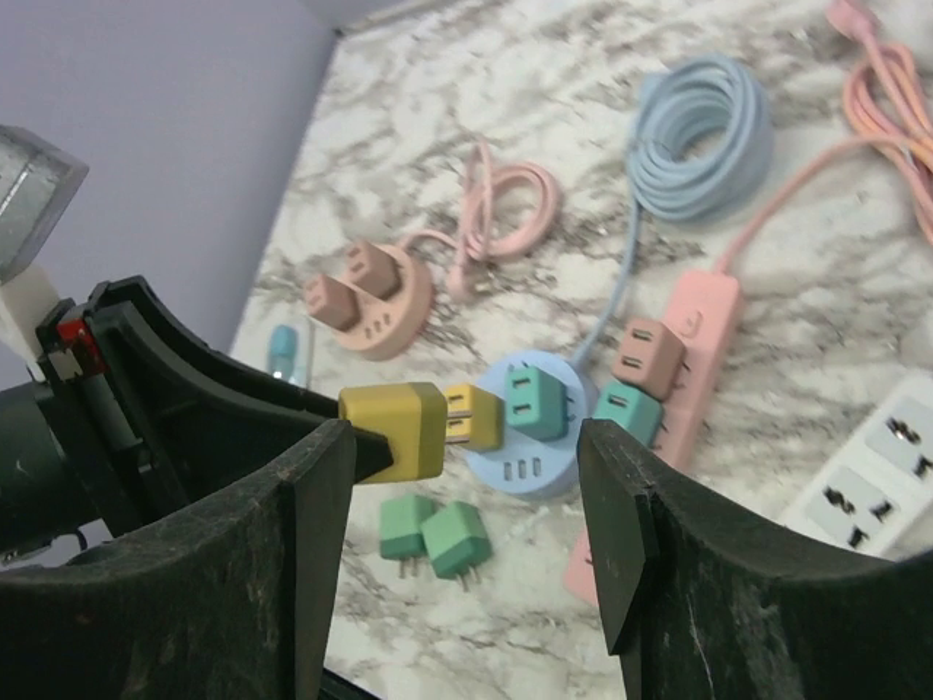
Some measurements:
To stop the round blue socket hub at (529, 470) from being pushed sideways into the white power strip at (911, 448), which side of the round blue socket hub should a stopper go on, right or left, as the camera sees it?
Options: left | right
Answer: right
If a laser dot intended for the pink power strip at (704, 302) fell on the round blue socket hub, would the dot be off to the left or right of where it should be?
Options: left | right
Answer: left
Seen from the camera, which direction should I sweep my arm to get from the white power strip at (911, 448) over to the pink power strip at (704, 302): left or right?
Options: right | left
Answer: left
